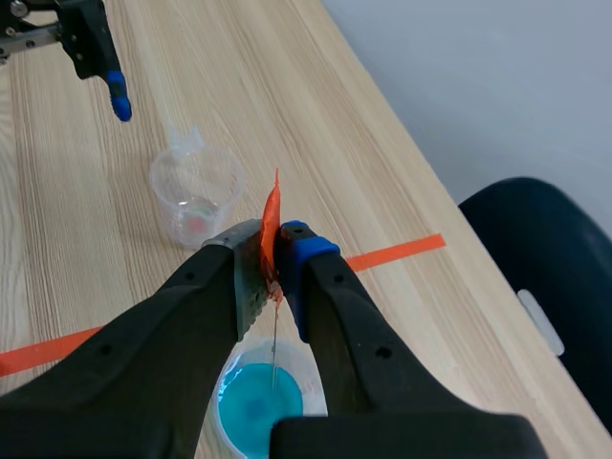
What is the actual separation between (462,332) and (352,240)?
0.182 metres

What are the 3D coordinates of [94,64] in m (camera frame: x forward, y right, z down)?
(0.275, -0.162, -0.121)

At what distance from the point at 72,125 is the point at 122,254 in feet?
0.646

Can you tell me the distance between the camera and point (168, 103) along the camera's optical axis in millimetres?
530

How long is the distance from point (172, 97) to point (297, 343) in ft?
1.277

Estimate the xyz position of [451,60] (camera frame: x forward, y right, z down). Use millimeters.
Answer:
(877, 331, -395)

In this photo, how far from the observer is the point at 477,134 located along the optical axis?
3.321ft

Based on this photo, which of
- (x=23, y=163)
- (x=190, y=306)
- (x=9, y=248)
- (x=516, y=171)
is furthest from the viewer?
(x=516, y=171)

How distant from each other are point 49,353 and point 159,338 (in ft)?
1.157

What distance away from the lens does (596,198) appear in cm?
108.5

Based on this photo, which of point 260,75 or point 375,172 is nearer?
point 375,172

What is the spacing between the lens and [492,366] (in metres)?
0.460

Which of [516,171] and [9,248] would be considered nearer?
[9,248]

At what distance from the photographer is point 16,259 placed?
36.7 cm

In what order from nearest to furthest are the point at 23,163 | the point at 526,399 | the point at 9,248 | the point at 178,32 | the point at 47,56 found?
the point at 9,248 → the point at 23,163 → the point at 526,399 → the point at 47,56 → the point at 178,32

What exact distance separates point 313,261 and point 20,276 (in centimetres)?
38.9

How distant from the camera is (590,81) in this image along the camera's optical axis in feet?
2.733

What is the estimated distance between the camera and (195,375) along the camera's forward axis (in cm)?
8.4

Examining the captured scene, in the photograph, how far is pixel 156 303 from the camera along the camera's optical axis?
76mm

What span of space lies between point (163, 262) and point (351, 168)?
300mm

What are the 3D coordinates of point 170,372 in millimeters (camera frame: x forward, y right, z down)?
(73, -28, 28)

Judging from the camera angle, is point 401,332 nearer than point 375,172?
Yes

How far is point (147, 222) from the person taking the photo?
1.405ft
